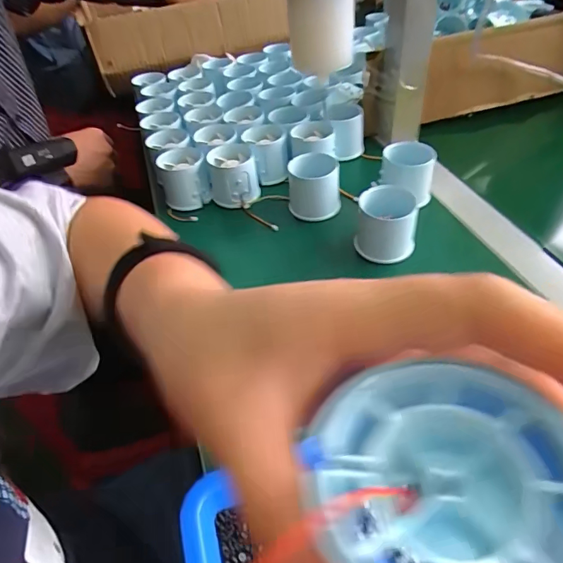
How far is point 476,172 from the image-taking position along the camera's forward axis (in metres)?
0.638

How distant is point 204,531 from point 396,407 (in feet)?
0.624

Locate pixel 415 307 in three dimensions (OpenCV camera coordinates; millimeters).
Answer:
(33, 6, 104)

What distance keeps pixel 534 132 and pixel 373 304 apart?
25.82 inches

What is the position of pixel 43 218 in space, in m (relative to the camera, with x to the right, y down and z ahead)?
(-0.137, -0.037, 0.244)

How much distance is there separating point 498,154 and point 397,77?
0.764ft

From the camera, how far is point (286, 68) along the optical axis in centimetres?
63.4

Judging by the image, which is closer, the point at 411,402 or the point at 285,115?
the point at 411,402

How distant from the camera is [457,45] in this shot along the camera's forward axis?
508 mm

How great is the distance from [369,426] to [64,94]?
129.5 cm

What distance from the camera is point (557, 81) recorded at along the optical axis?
575 millimetres

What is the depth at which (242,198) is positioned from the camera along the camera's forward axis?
0.482 m

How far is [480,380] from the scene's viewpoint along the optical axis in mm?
96

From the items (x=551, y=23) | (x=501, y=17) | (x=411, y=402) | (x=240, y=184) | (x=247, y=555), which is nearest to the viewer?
(x=411, y=402)

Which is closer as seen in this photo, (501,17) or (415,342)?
(415,342)

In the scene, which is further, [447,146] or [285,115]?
[447,146]

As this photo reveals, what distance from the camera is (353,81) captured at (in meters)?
0.594

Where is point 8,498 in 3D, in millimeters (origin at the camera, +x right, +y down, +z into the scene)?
(-123, 98, 191)

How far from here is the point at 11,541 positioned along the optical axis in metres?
0.184

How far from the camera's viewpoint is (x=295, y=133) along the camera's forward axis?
498 millimetres

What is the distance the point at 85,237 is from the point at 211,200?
249 mm

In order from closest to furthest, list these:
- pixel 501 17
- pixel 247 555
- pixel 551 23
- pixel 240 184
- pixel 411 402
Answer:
pixel 411 402 → pixel 247 555 → pixel 240 184 → pixel 551 23 → pixel 501 17

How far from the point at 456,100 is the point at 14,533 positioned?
61.5 cm
